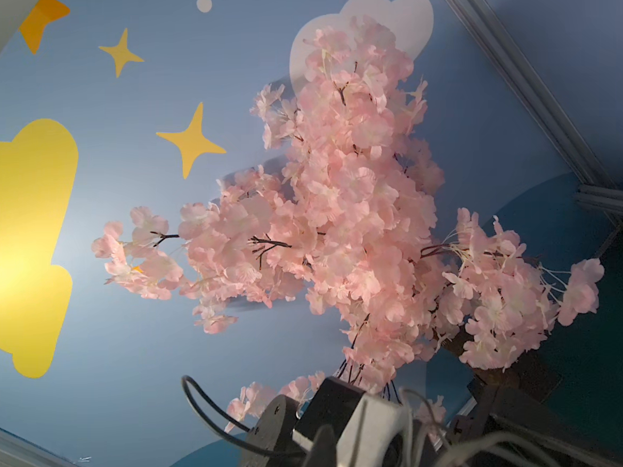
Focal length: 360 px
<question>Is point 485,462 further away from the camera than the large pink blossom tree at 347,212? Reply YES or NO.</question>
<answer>NO</answer>
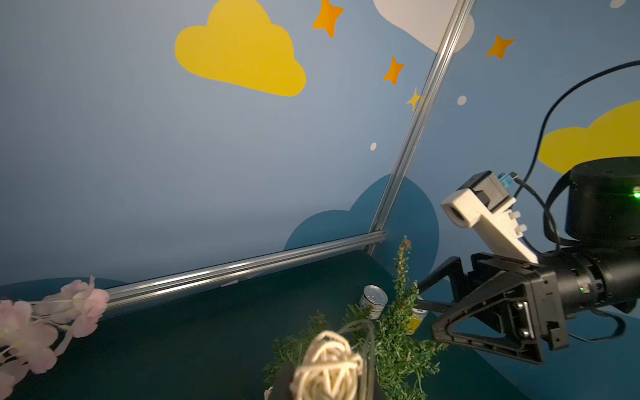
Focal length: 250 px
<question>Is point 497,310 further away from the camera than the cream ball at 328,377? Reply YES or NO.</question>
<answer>YES</answer>
